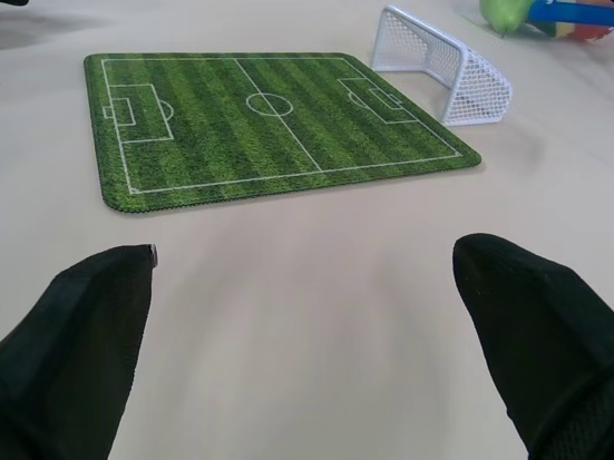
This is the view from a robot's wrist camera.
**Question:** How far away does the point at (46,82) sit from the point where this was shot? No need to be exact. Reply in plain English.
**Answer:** The point at (46,82) has a depth from the camera of 28 centimetres.

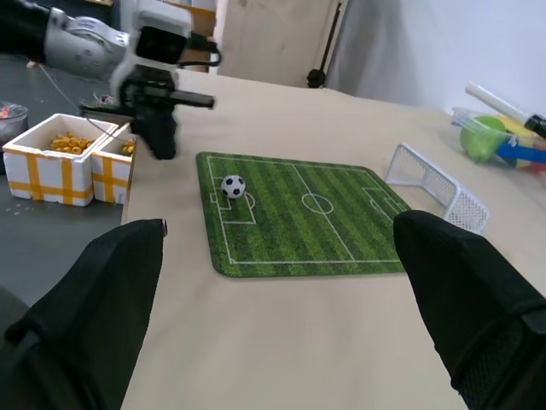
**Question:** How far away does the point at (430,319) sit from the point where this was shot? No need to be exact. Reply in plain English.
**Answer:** The point at (430,319) has a depth from the camera of 8 centimetres.

